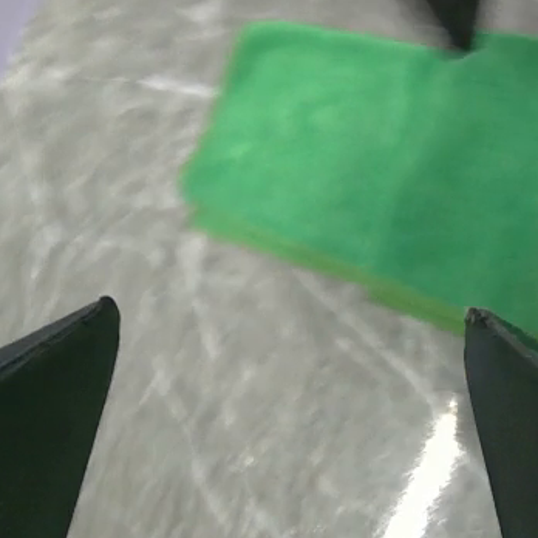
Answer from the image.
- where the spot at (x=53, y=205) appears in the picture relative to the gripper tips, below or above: above
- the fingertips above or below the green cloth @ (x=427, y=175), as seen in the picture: below
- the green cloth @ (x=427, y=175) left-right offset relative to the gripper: right: 7 centimeters
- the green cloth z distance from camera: 35 centimeters
